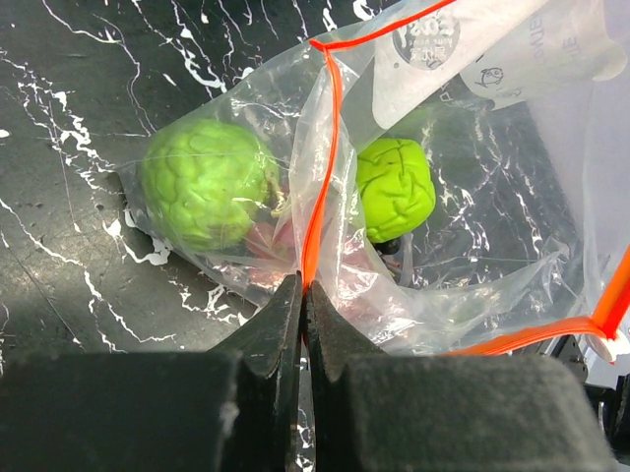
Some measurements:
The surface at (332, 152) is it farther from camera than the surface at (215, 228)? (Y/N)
N

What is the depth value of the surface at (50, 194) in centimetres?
21.2

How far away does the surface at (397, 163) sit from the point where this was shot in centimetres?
23.8

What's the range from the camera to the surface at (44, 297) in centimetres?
20.5

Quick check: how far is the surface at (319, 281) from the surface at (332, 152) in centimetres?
5.1

